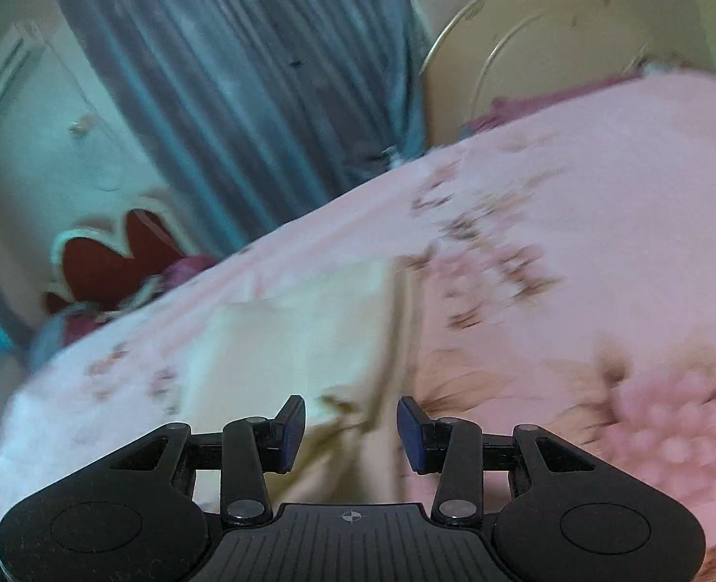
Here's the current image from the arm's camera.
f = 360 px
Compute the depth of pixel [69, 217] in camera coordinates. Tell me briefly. About 1569 millimetres from the camera.
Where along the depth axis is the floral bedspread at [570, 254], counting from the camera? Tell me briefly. Estimated at 242 millimetres.
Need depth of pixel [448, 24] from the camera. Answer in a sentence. Its depth is about 1177 millimetres.
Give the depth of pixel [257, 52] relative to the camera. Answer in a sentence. The depth is 1180 millimetres.
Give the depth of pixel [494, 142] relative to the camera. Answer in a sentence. It's 448 millimetres away.
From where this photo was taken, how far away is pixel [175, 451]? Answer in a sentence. That's 71 millimetres.
